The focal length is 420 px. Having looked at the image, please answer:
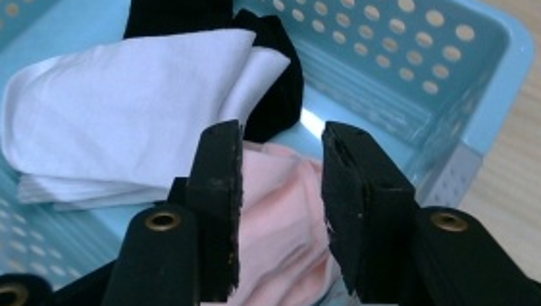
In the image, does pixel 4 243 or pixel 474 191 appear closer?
pixel 4 243

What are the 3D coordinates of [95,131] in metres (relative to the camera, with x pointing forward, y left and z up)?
(0.223, 0.096, 0.012)

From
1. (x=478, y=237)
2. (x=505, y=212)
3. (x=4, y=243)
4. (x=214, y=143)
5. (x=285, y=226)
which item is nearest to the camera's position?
(x=478, y=237)

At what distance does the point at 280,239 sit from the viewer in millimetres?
206

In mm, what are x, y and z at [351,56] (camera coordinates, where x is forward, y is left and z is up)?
(254, -49, 58)

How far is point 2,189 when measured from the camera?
0.239 meters

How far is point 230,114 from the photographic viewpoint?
21.1 centimetres

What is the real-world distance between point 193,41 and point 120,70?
0.047 meters

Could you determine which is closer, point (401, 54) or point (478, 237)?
point (478, 237)

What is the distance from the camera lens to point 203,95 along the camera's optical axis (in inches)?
8.38

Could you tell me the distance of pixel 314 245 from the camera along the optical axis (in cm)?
20.0

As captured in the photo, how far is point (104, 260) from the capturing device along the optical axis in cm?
22.6

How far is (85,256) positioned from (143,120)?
0.267 ft

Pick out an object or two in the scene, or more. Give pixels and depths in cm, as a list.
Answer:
- pink sock [282,224]: 21.2 cm
- white sock [128,108]: 22.1 cm
- black sock [181,8]: 26.5 cm

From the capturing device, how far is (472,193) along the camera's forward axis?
237 mm

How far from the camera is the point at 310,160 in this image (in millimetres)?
233

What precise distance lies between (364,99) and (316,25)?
2.09 inches

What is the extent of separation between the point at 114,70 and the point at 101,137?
0.039m
